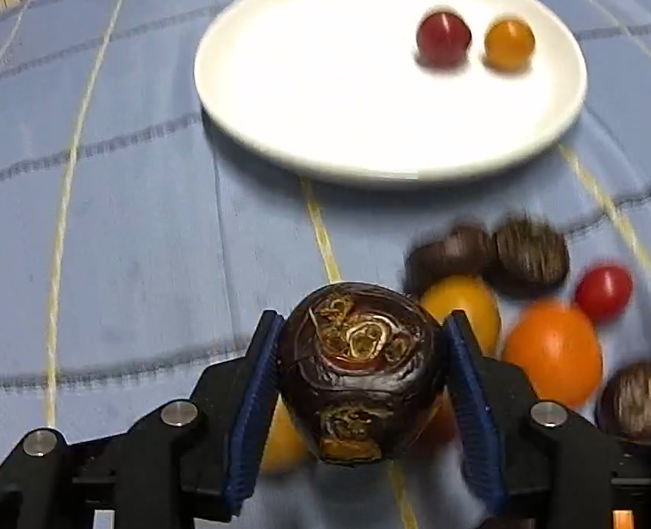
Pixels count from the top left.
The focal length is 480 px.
### The blue checked cloth located at (59, 202) to the white plate located at (337, 116), how far, in inches? Round it. Number only.
8

### From where the camera is, is the red tomato located at (443, 37) the more distant one compared to the surface at (136, 14)? Answer yes or no.
no

### Camera distance of the blue checked cloth located at (59, 202), in inches? Round it. Number only.
11

### Checking: how far is the surface at (134, 315) from the red tomato located at (443, 37), in inches? Round it. Number only.
10

### Can you estimate how far the surface at (136, 14) is from the small orange tomato located at (508, 43), in inches? Round it. Number only.
14

### If you stretched a string from the surface at (456, 255) straight to the surface at (209, 473), how long would it be, in inches? Round it. Number only.
6

